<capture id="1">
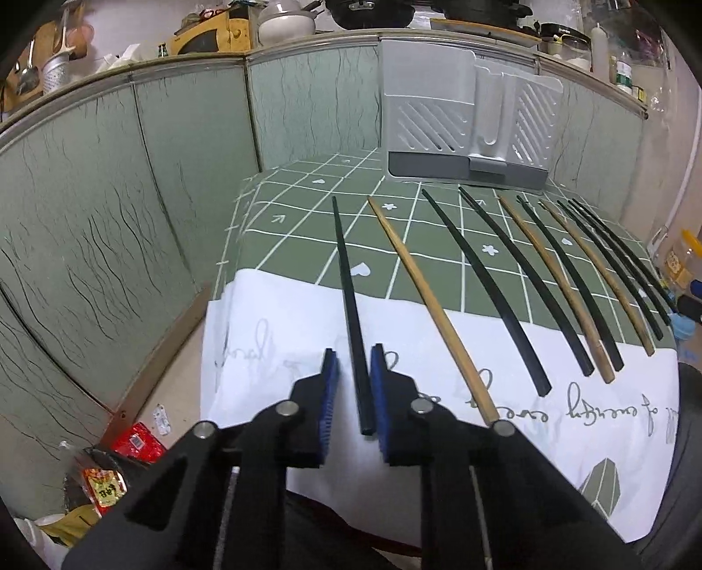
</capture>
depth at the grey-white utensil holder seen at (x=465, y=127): 255 mm
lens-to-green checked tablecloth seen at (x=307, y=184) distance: 308 mm
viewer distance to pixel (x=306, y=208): 261 mm
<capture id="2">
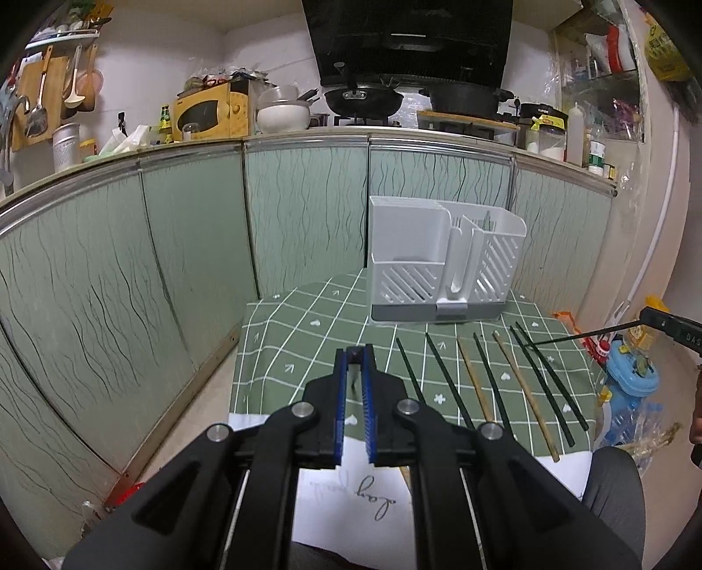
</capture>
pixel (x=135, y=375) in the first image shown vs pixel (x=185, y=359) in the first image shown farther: pixel (x=185, y=359) in the first image shown
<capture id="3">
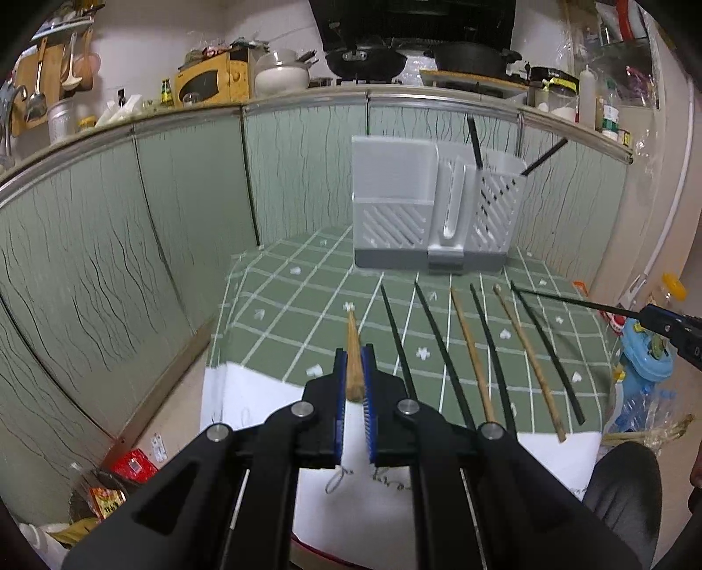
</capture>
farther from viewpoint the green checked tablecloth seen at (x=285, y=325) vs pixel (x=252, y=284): pixel (x=252, y=284)
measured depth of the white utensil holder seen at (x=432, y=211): 327 mm
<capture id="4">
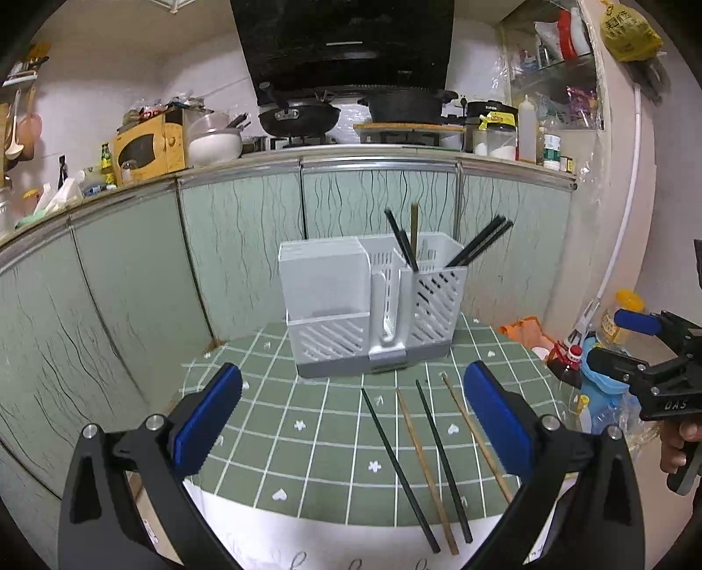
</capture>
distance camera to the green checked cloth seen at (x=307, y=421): 313 mm
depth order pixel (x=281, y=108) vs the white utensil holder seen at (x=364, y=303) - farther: pixel (x=281, y=108)
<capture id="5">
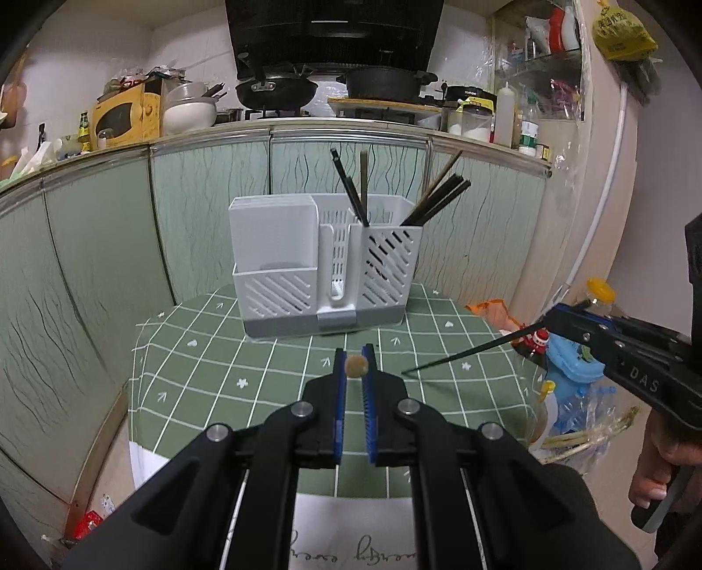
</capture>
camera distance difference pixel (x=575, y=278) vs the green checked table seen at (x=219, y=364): 339 mm
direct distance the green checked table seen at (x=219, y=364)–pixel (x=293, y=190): 572 mm
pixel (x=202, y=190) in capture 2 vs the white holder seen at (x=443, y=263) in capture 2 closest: the white holder seen at (x=443, y=263) in capture 2
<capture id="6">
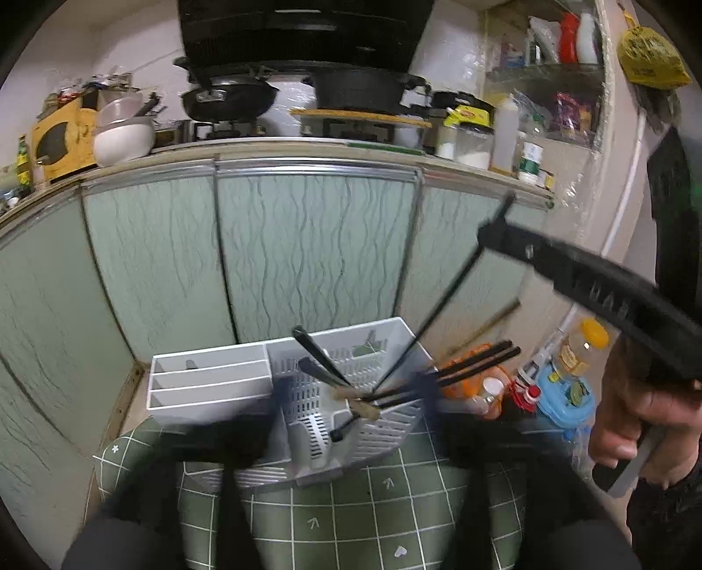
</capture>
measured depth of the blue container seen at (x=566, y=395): 618 mm
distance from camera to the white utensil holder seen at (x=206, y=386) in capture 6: 172 mm
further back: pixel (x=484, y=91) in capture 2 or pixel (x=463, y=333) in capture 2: pixel (x=484, y=91) in capture 2
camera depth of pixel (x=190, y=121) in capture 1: 522 mm
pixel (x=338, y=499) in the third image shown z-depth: 152 mm
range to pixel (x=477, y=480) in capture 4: 224 mm
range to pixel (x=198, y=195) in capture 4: 746 mm
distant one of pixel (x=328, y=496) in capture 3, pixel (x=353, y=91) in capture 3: pixel (x=353, y=91) in capture 3
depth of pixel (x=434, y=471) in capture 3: 49 mm
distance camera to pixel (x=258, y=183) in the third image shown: 895 mm
